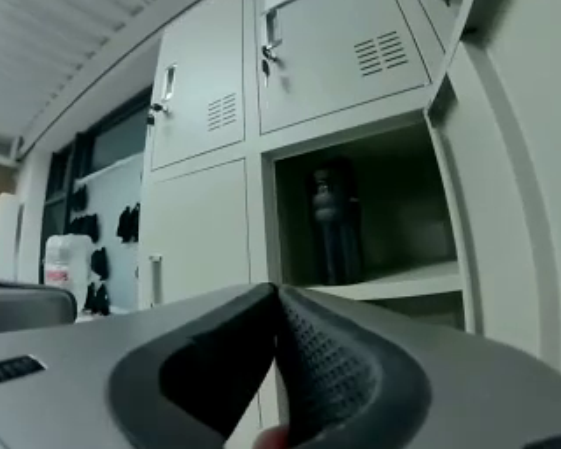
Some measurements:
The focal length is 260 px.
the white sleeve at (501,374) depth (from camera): No white sleeve in this image.
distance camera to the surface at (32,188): 9.4 feet.
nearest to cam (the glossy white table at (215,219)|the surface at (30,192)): Not in view.
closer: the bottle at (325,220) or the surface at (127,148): The bottle at (325,220).
